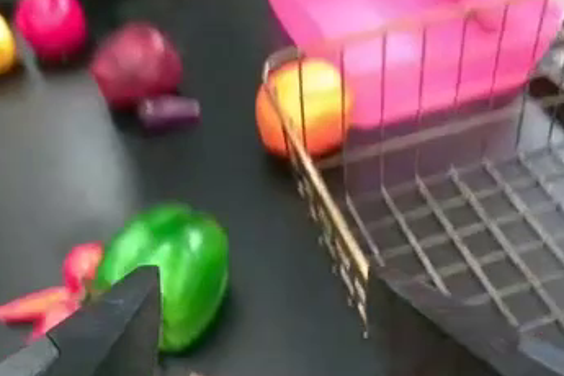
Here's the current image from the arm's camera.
In this photo, which edge of the green pepper near (172,239) faces toward the small red tomato near (82,262): left or right?
=> Left
Suppose two copies of the green pepper near (172,239) slid sideways at the same speed in opposite directions. Which way, right or left, is the one that exits the photo last going?
=> Right
Which way, right or left, should a helper shove the orange near (324,95), as seen by the camera, so the gap between it and the gripper shrinks?
=> Left
Suppose the robot is aiming for the orange near (324,95) but is positioned above the small red tomato near (82,262) by mistake. To fix this, should it move left or right?
=> Right
